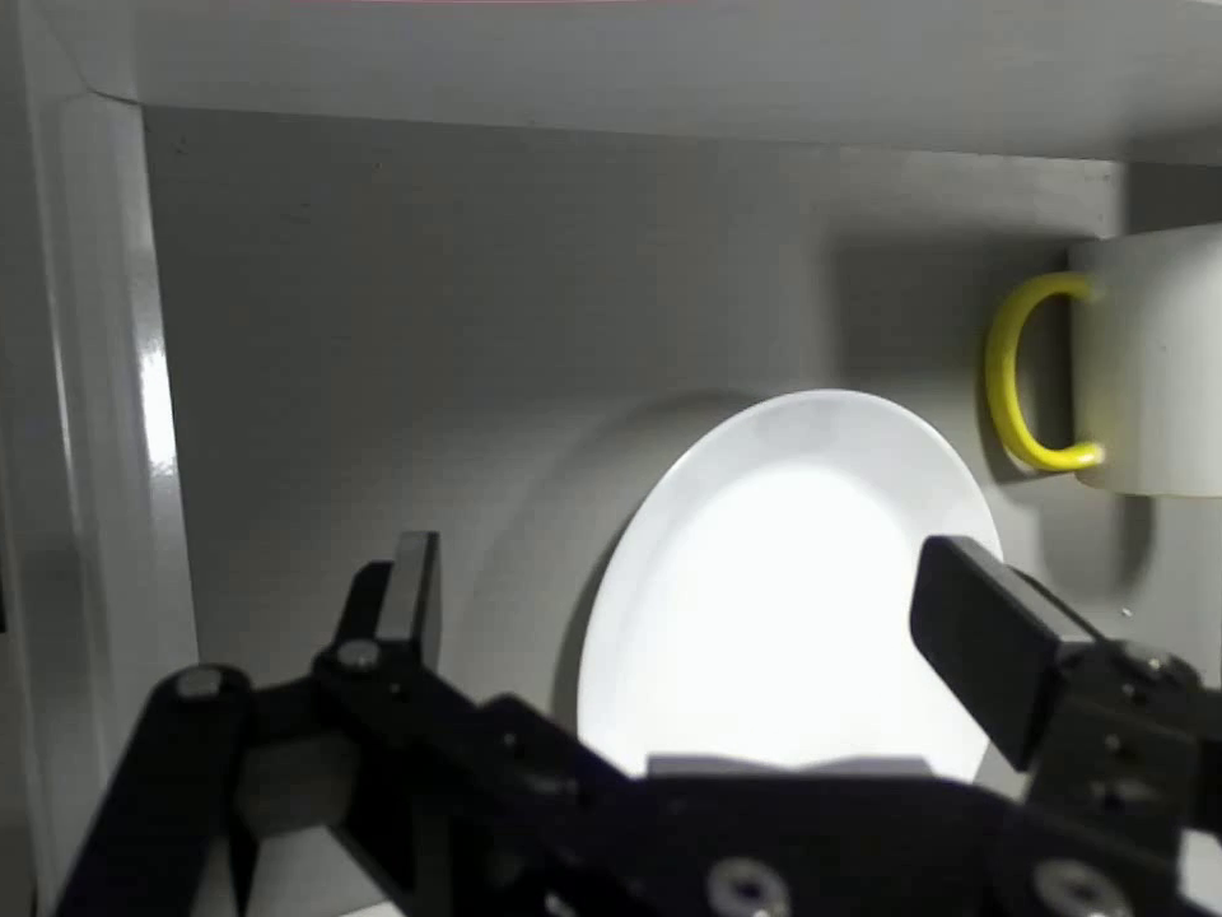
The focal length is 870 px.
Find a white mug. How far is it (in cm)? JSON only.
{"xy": [1203, 358], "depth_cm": 30.8}
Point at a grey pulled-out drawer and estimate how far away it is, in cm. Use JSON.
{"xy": [411, 280], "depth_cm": 24.4}
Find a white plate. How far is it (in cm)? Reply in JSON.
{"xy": [782, 597], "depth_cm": 30.7}
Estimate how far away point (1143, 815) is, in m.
0.081
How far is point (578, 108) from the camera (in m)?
0.239
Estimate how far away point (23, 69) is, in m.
0.144
